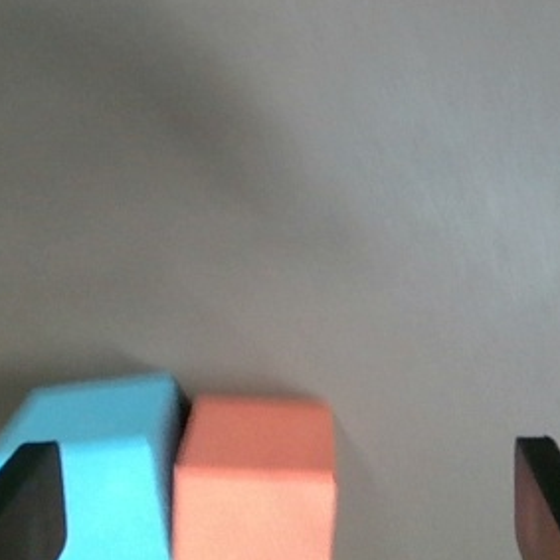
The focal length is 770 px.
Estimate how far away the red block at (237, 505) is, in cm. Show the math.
True size ≈ 6.0 cm
Opposite edges: (175, 502), (335, 510)
Size in the image = √((335 - 175)² + (510 - 502)²) = 160 px
Depth = focal length × true size / size in the image = 770 × 6.0 / 160 = 28.9 cm
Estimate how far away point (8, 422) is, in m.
0.335
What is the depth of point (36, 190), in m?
0.322
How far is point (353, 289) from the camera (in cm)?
33.8
